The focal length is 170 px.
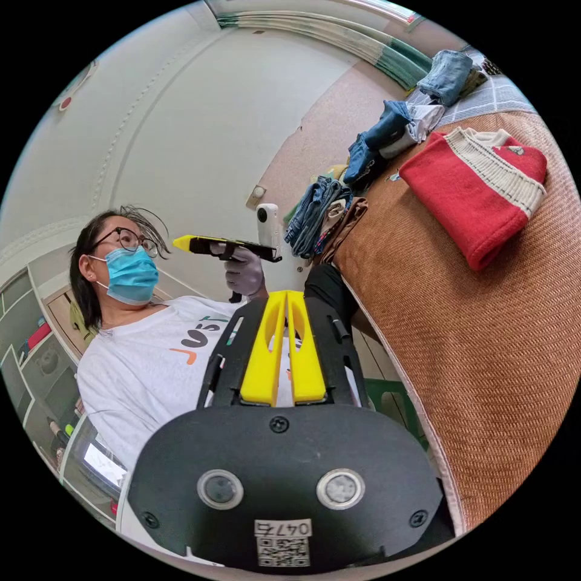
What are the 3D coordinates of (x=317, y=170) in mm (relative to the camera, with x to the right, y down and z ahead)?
(225, -1080, 1229)

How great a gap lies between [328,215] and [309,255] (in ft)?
0.77

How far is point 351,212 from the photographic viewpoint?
28.93 inches

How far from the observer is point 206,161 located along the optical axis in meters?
1.22

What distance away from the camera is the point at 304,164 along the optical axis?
1225mm

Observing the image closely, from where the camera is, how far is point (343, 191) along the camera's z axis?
2.412ft

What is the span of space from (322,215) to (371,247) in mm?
379

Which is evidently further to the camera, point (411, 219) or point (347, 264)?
point (347, 264)

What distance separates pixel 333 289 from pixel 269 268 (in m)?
1.04

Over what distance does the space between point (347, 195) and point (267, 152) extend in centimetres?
102.8

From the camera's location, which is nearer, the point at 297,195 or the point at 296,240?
the point at 296,240

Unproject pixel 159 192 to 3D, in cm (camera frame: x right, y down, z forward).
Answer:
(-145.1, -113.5, 133.2)

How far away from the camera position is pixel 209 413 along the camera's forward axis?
4.7 cm

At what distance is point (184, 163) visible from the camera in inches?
47.70

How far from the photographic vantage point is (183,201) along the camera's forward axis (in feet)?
4.58

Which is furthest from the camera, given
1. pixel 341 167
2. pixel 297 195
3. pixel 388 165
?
pixel 297 195

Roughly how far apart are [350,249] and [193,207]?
1625 mm

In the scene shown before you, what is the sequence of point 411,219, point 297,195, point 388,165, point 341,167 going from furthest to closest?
point 297,195, point 341,167, point 388,165, point 411,219

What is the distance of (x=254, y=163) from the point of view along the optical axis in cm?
124.6

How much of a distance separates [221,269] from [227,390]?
1.74m

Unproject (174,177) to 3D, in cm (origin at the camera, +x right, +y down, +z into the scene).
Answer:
(-121.7, -123.3, 127.0)

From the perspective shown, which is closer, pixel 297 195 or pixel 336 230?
pixel 336 230

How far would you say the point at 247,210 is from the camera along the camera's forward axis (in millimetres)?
1456
